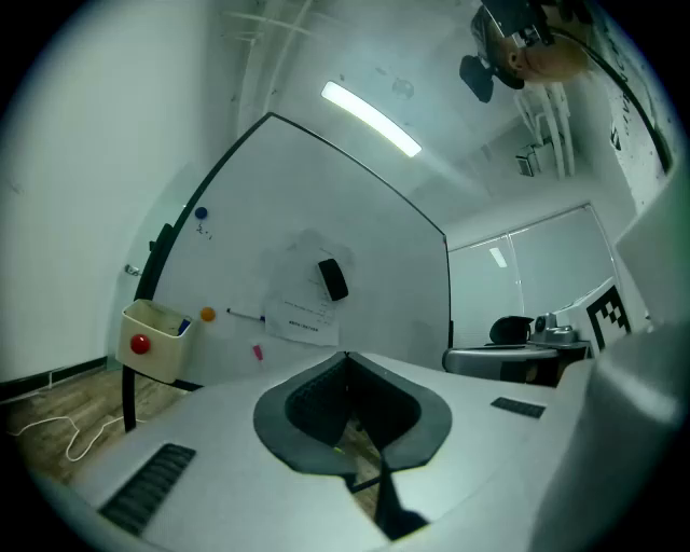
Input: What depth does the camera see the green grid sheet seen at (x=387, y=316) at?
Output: I'd need a view that shows the green grid sheet, and this one doesn't.
